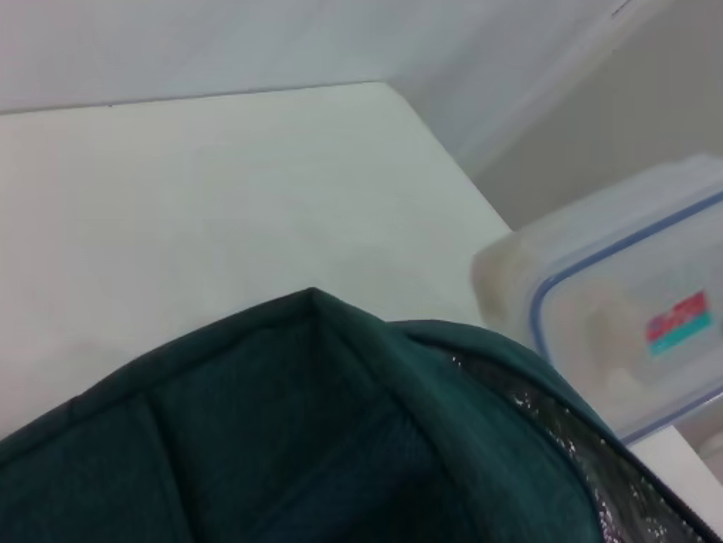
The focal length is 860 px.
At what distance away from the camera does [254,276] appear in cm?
52.2

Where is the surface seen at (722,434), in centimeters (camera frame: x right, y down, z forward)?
(62.8, 28.4, 155.2)

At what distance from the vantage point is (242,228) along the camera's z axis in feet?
1.77

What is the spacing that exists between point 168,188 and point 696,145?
3.762 feet

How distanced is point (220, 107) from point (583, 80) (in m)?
1.00

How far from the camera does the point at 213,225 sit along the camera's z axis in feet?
1.72

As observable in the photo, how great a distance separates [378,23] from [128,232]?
11.49 inches

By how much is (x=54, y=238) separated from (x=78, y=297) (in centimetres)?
3.6

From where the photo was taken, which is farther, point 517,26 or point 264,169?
point 517,26

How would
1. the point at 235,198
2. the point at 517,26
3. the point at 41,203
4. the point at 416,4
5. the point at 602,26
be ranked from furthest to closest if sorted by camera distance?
1. the point at 602,26
2. the point at 517,26
3. the point at 416,4
4. the point at 235,198
5. the point at 41,203

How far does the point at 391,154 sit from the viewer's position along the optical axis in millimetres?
748

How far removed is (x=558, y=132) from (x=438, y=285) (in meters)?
0.93

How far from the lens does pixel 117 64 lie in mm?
480

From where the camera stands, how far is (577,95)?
1.49 m

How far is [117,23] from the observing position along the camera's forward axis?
1.455 feet

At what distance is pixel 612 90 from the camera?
4.797ft

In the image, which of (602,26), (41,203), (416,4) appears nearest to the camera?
(41,203)

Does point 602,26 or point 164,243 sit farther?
point 602,26

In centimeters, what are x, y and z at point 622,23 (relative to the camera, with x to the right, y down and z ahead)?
(37.7, -35.9, 127.0)

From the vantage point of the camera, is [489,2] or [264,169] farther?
[489,2]

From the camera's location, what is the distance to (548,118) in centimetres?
151.7

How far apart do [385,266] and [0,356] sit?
317 millimetres

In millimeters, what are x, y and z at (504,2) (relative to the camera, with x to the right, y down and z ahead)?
(133, -250, 809)
